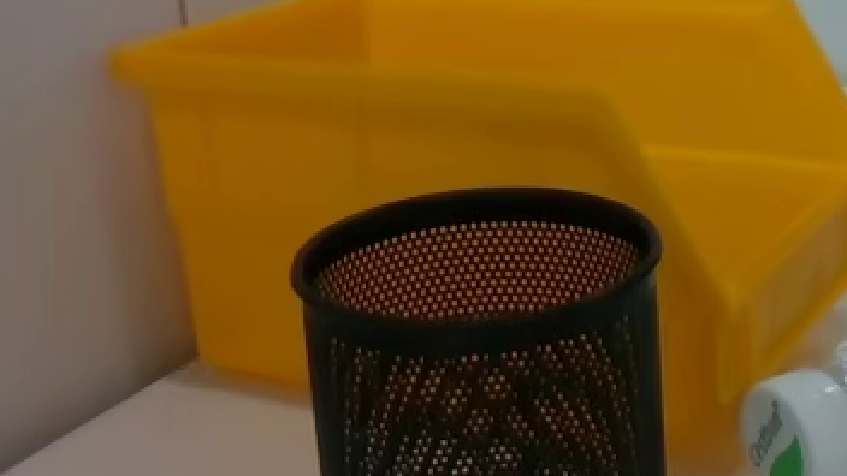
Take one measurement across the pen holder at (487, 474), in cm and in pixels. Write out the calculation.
True size ~ 7.7 cm
Edges: (319, 458), (665, 447)
Apparent size = sqrt((665 - 319)**2 + (458 - 447)**2) = 346 px
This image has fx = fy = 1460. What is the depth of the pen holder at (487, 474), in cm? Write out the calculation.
Depth = focal length * true size / apparent size = 1460 * 7.7 / 346 = 32.5 cm
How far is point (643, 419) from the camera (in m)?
0.323
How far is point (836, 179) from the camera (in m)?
0.494
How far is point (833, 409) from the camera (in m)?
0.365
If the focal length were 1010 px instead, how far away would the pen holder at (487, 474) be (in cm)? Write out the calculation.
Depth = focal length * true size / apparent size = 1010 * 7.7 / 346 = 22.5 cm
